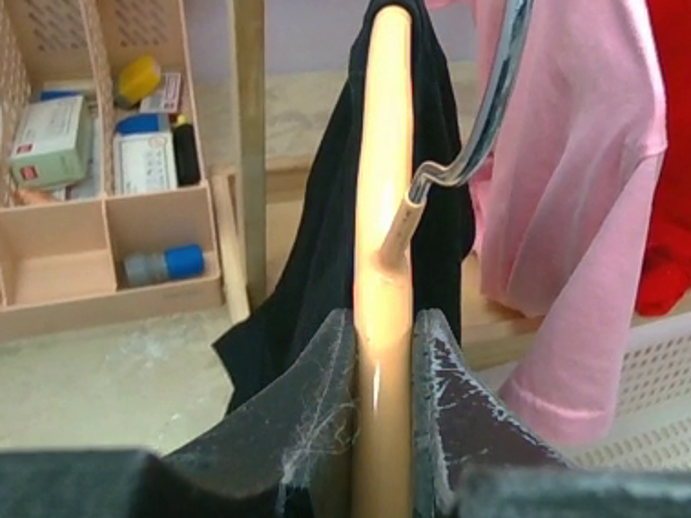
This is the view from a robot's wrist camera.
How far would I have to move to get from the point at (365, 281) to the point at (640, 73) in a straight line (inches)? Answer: The distance is about 7.9 inches.
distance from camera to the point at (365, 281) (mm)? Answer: Around 138 millimeters.
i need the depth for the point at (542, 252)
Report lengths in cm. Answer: Its depth is about 45.5 centimeters.
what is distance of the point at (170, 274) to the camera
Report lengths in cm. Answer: Looks like 63.5 centimeters.
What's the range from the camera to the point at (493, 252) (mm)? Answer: Somewhere near 554 millimeters.
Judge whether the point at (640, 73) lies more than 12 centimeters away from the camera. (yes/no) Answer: yes
